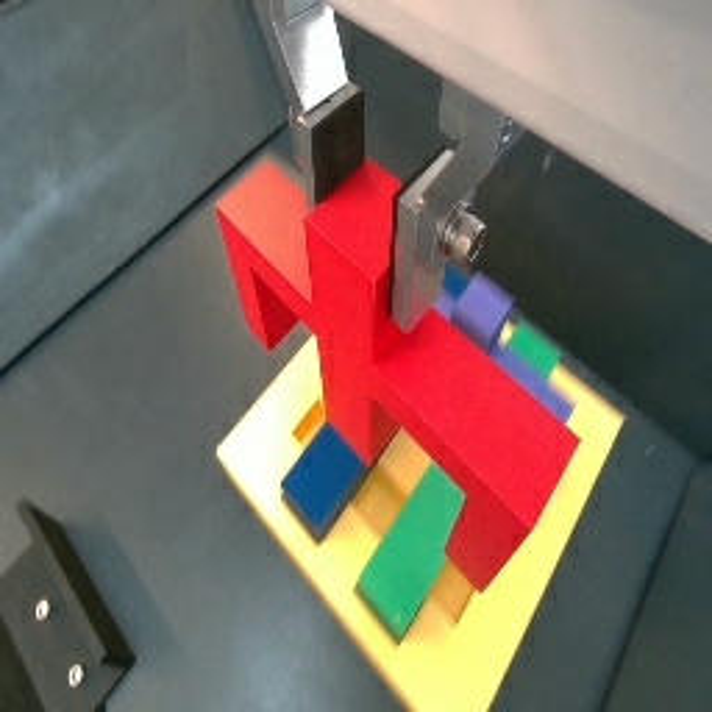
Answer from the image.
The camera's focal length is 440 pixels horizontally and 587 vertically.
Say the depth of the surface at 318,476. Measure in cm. Approximately 30 cm.
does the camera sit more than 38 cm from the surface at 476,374 no
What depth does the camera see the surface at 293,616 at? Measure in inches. The camera is 13 in from the surface at 293,616.
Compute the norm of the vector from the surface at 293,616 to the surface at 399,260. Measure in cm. I'd say 28 cm.
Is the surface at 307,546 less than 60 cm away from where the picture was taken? yes
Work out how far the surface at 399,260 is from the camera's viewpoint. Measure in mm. It's roughly 127 mm from the lens.
